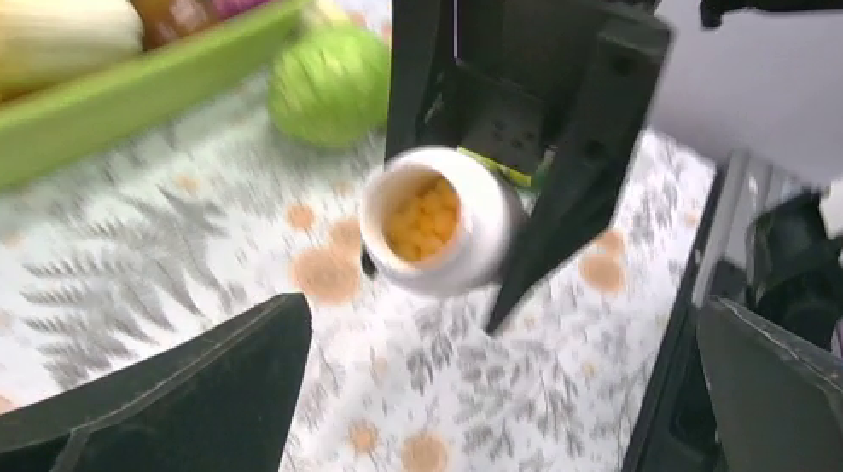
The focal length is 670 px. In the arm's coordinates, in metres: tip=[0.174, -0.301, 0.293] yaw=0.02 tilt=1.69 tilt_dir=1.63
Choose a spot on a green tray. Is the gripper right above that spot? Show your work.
Green tray: at (151, 80)
Going straight down, the gripper lands: below the picture
Offset right in the picture ≈ -0.186 m
Offset up in the picture ≈ 0.281 m
Picture right, in the arm's axes = (cos(yaw), sin(yaw)) = (cos(0.02), sin(0.02)) = (1.000, 0.020)
Picture up, in the arm's axes = (-sin(yaw), cos(yaw)) = (-0.020, 1.000)
Move = offset right * picture right + offset up * picture up = -0.186 * (1.000, 0.020) + 0.281 * (-0.020, 1.000) = (-0.192, 0.277) m
Goal = tip + move = (0.174, -0.301) + (-0.192, 0.277) = (-0.018, -0.024) m
Length of the move = sqrt((-0.192)^2 + 0.277^2) = 0.337 m
Lined up (within 0.02 m)? 0.337 >= 0.02, so no
